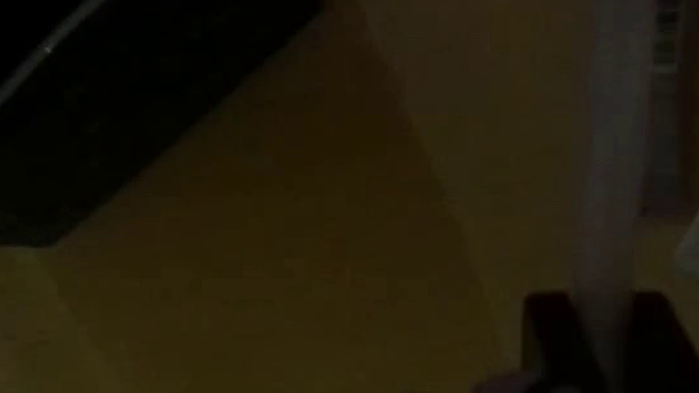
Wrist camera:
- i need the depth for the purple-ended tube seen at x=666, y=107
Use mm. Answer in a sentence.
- The camera is separated from the purple-ended tube seen at x=666, y=107 by 293 millimetres.
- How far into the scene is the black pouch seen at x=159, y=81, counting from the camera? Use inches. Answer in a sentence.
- The camera sees the black pouch seen at x=159, y=81 at a depth of 11.5 inches.
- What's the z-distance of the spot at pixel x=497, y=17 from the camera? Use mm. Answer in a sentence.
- The estimated depth of the spot at pixel x=497, y=17 from the camera is 313 millimetres.
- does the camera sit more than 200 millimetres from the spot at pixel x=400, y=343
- Yes.
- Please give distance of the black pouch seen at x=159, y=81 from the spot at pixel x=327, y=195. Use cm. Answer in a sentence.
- The direct distance between the black pouch seen at x=159, y=81 and the spot at pixel x=327, y=195 works out to 9.0 centimetres.
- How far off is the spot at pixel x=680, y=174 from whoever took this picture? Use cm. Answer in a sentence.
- The camera is separated from the spot at pixel x=680, y=174 by 30.6 centimetres.
